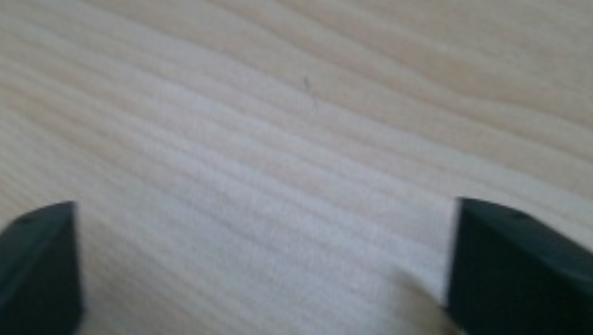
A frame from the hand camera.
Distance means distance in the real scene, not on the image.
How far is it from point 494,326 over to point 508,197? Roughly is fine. 5 centimeters
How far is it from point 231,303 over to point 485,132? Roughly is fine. 8 centimeters
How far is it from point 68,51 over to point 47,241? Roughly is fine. 8 centimeters
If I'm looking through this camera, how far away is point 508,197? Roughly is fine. 13 centimeters
